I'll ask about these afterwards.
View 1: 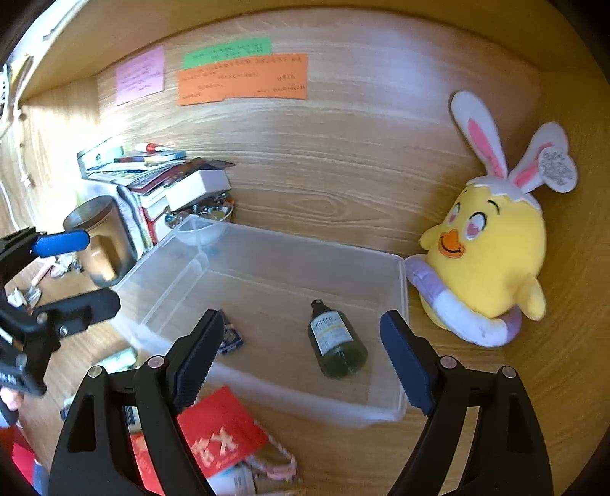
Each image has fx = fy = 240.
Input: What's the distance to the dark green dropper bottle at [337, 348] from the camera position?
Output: About 170 mm.
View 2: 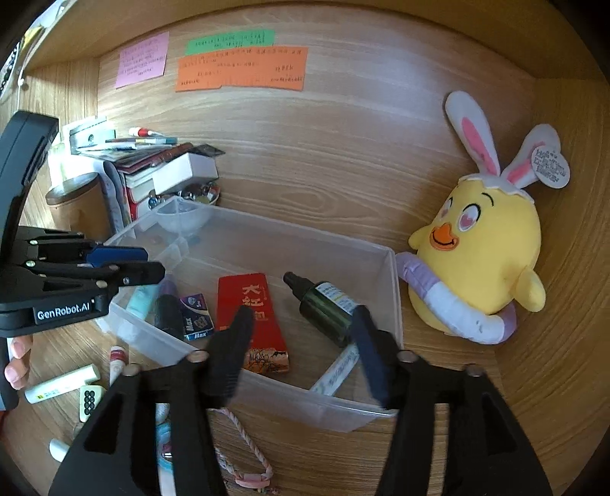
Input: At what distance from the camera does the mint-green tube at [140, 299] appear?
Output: It's about 193 mm away.
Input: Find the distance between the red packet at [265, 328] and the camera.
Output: I'd say 189 mm.
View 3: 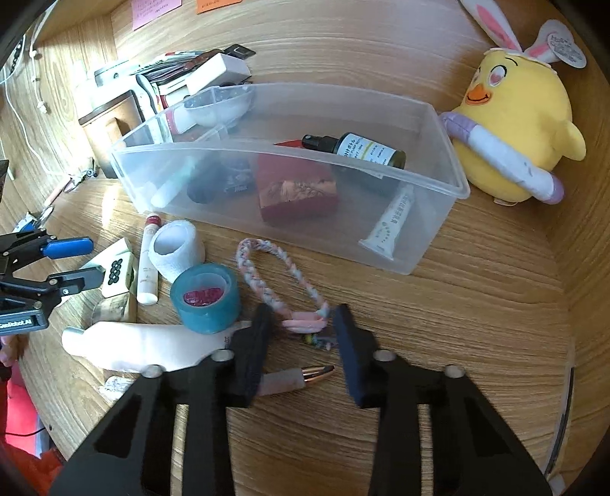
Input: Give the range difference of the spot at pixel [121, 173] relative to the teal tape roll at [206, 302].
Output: Roughly 42 mm farther from the camera.
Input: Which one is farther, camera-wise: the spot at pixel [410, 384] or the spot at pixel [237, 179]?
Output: The spot at pixel [237, 179].
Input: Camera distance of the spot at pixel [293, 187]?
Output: About 118 mm from the camera.
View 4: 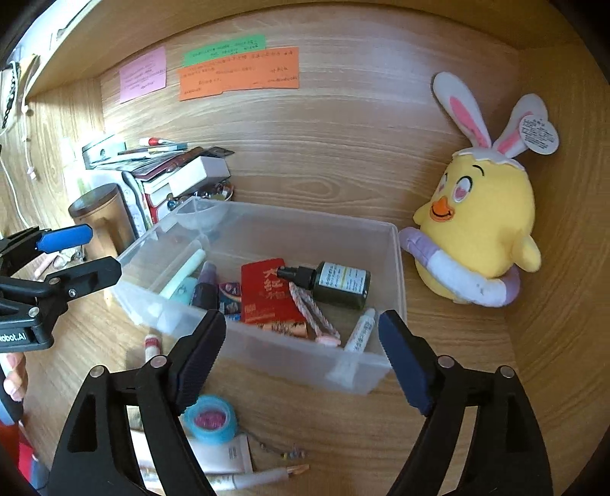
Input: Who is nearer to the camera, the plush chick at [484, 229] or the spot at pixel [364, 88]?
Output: Looks like the plush chick at [484, 229].
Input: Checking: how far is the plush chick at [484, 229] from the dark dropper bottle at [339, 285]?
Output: Around 148 mm, point to point.
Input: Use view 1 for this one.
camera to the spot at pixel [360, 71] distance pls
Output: I'd estimate 210 mm.
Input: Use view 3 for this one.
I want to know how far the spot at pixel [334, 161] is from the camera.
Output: The camera is 95 mm from the spot at pixel [334, 161].
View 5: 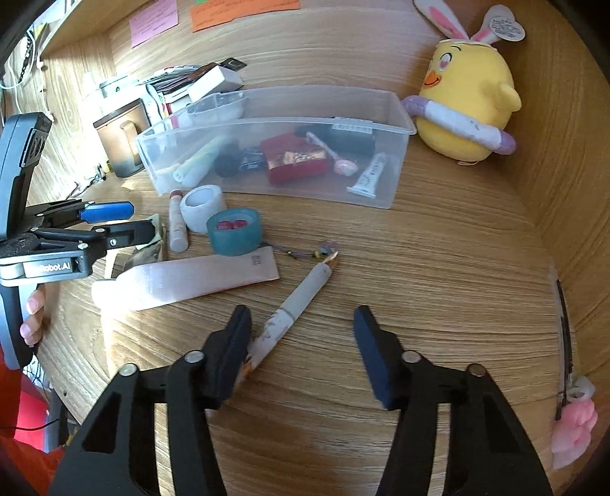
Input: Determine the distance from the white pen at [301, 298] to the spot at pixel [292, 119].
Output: 119 mm or so.
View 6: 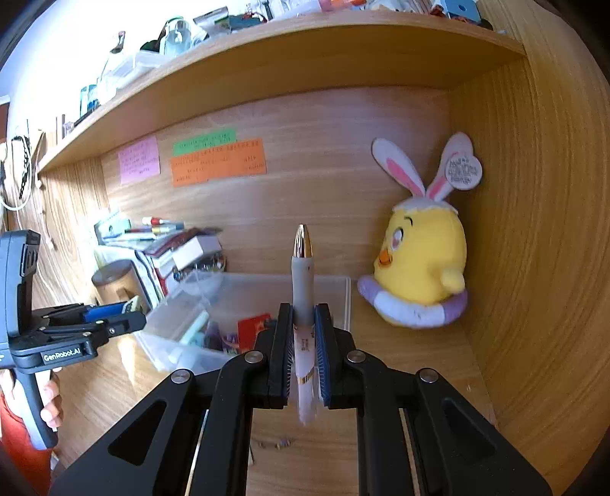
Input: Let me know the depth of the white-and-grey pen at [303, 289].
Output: Somewhere near 112 mm.
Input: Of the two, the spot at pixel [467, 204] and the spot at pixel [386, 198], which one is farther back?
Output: I think the spot at pixel [386, 198].
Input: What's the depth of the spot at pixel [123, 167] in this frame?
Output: 423 mm.
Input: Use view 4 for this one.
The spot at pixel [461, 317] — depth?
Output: About 223 mm from the camera.
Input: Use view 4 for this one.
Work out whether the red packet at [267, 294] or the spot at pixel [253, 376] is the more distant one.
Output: The more distant is the red packet at [267, 294].
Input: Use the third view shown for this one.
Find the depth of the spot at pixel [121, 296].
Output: Maybe 127 mm.
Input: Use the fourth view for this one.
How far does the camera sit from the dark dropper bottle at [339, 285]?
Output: Roughly 213 mm.
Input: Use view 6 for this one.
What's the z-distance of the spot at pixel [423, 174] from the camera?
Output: The depth is 332 mm.
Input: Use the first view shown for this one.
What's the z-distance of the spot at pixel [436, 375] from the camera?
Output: It's 62 mm away.
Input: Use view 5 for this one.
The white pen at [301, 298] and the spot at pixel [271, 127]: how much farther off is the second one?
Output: Roughly 21 mm farther from the camera.
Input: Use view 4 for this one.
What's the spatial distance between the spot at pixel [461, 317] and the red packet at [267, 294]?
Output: Estimated: 226 mm.
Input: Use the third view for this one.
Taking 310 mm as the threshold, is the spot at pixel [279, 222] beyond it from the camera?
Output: no
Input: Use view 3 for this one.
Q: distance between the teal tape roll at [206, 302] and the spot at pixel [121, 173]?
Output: roughly 152 mm
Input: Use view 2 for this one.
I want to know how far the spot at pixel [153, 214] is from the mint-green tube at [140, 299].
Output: That's roughly 92 mm.
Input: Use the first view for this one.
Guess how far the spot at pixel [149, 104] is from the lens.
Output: Around 288 mm.
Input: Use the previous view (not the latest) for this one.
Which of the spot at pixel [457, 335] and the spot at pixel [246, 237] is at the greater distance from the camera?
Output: The spot at pixel [246, 237] is deeper.
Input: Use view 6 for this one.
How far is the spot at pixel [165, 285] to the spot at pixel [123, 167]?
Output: Close to 318 mm.
